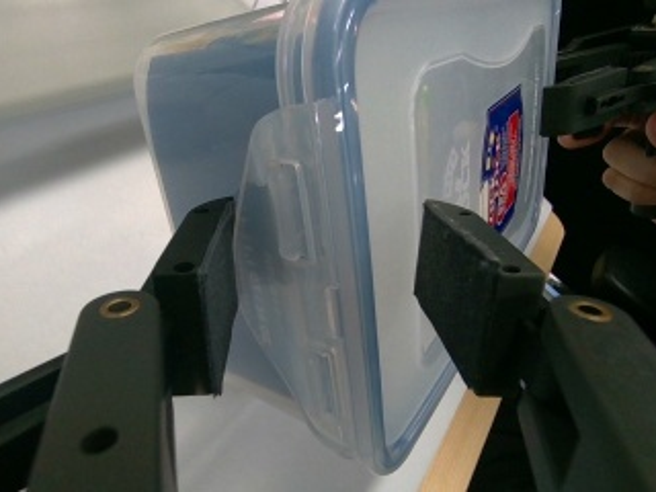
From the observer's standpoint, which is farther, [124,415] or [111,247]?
[111,247]

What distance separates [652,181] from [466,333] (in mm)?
235

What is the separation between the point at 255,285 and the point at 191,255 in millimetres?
43

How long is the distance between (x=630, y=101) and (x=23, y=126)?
0.292 metres

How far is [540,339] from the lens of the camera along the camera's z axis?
7.6 cm

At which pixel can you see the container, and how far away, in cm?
[396,154], 13.2 cm

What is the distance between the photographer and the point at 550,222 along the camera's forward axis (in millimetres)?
481

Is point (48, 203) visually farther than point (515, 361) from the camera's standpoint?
Yes

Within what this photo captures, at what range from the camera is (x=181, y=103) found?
12.7 centimetres

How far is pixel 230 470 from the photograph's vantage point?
0.577 ft

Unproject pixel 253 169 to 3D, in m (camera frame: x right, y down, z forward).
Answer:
(-0.019, -0.019, 0.108)

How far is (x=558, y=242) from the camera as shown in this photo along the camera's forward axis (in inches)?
18.16

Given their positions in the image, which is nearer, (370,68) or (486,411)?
(370,68)

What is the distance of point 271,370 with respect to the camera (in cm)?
14.5

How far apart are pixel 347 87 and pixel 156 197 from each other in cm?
17.3

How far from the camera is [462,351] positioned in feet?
0.299

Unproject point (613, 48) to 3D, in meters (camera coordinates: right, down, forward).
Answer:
(0.152, -0.106, 0.246)

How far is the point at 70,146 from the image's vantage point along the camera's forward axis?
0.224 meters
